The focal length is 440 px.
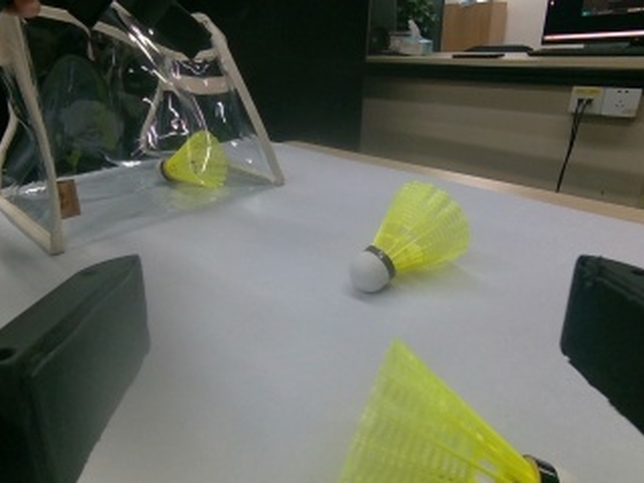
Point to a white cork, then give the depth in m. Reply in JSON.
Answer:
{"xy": [371, 270], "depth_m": 0.278}

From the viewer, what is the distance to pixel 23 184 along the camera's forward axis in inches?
17.87

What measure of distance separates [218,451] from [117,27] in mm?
388

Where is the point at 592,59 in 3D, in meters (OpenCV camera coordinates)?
(0.682, -0.460, 1.110)

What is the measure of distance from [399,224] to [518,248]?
111 millimetres

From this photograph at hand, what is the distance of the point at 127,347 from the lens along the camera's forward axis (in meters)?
0.08

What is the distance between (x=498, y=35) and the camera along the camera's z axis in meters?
2.29

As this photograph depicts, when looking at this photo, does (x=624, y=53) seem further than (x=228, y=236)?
Yes

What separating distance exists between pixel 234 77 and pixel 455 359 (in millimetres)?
381

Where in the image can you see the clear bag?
[77,141]

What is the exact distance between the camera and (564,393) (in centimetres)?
20.6

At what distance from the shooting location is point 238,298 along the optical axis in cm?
28.6

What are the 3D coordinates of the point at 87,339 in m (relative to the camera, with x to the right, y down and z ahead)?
(-0.036, 0.015, 0.066)

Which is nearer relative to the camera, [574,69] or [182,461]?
[182,461]

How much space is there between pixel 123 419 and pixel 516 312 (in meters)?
0.22

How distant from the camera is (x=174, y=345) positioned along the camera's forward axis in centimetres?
24.3

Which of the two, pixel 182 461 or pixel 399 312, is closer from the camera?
pixel 182 461

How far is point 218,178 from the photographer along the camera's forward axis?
0.48 m

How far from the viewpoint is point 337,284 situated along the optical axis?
29.9cm
